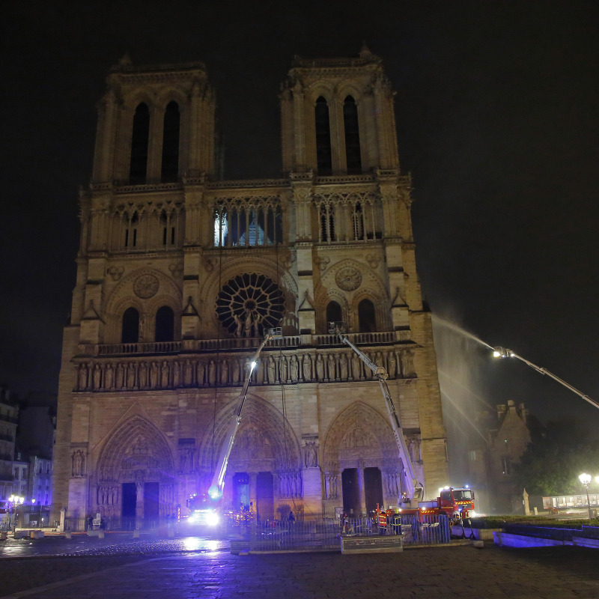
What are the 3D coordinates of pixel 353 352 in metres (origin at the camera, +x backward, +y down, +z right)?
(-32.62, 2.79, 2.86)

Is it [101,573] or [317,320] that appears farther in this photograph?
[317,320]

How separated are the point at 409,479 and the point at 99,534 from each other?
45.7 feet

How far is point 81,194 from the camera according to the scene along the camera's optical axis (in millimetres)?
36719

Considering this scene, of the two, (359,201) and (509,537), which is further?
(359,201)

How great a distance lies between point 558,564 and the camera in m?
12.9

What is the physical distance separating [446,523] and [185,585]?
1030cm

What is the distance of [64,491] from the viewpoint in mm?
32656

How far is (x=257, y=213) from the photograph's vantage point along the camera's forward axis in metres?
36.3

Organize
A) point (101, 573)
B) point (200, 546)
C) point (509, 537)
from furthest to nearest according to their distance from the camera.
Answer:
1. point (200, 546)
2. point (509, 537)
3. point (101, 573)

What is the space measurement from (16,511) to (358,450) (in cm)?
1953

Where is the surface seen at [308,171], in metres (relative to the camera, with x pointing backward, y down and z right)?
(-35.97, -7.47, 0.50)

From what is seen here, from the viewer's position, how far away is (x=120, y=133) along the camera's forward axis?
126ft

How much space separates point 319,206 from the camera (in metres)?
36.2

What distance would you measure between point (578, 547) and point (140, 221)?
28757mm

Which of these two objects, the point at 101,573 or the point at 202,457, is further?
the point at 202,457

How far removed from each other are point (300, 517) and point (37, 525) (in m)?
15.5

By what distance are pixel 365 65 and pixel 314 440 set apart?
2333cm

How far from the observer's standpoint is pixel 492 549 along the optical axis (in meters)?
17.1

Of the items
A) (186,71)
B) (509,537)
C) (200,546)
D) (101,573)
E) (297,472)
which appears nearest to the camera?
(101,573)

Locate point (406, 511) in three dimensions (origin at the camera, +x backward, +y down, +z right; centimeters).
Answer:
(-2364, 809, 411)

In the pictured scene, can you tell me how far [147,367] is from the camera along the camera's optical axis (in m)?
33.0

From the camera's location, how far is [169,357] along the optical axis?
108 ft
